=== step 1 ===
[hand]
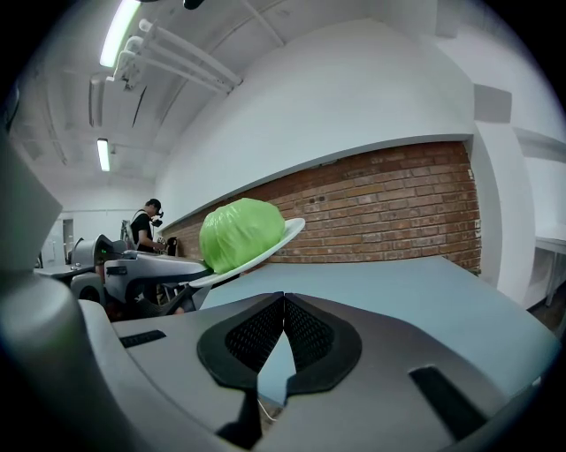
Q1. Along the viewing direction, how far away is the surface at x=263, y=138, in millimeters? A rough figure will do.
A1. Around 904 mm.

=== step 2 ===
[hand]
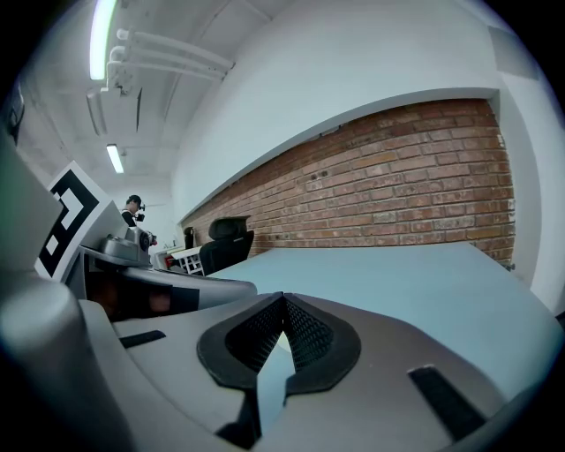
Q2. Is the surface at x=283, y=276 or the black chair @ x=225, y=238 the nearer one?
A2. The surface at x=283, y=276.

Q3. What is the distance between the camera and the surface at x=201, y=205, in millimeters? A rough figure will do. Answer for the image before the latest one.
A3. Looks like 1397 mm.

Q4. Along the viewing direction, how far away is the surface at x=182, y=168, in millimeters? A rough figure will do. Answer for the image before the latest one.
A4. Close to 1733 mm.

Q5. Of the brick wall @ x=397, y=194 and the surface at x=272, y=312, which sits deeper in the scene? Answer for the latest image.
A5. That's the brick wall @ x=397, y=194.

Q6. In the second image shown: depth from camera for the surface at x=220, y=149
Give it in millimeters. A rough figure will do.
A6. Maybe 1140 mm.

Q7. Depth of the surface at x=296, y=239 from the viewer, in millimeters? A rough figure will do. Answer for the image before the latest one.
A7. Close to 958 mm.

